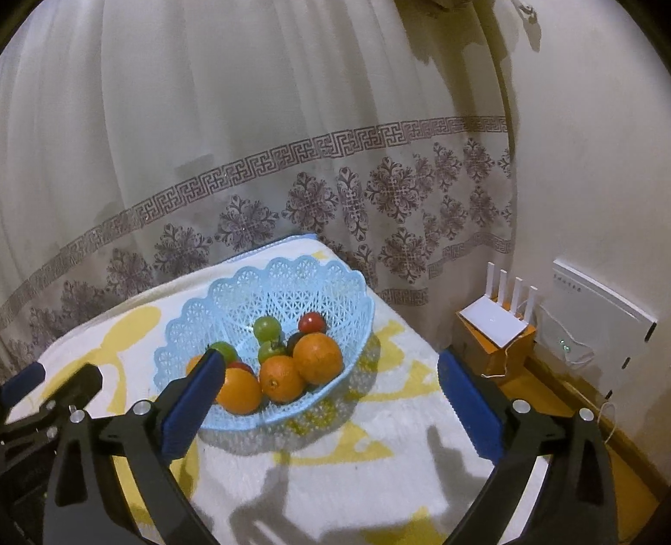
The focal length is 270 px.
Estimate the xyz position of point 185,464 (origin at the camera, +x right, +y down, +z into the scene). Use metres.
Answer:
(-0.127, 0.163, 0.155)

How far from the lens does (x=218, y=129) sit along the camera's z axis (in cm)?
43.8

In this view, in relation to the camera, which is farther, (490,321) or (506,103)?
(490,321)

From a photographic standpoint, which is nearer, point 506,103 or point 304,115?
point 304,115

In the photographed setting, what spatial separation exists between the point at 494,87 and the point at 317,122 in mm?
541

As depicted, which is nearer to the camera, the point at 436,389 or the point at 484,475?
the point at 484,475

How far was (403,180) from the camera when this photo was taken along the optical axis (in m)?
0.52

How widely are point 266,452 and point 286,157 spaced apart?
0.52m

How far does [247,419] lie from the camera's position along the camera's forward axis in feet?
0.58

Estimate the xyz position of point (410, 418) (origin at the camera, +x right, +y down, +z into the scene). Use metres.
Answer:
(0.055, 0.106, 0.168)

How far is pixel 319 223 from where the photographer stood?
0.61 metres

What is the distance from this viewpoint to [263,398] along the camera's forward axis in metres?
0.21

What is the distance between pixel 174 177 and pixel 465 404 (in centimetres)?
57.3

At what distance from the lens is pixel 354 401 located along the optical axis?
0.19 metres

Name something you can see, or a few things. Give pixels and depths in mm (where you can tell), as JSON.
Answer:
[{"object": "white router", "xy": [499, 320], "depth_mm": 771}, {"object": "white wall panel", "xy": [592, 314]}]

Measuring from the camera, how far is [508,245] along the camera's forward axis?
0.75 m

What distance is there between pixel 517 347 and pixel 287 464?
0.86 m

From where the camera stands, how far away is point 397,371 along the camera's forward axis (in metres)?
0.21
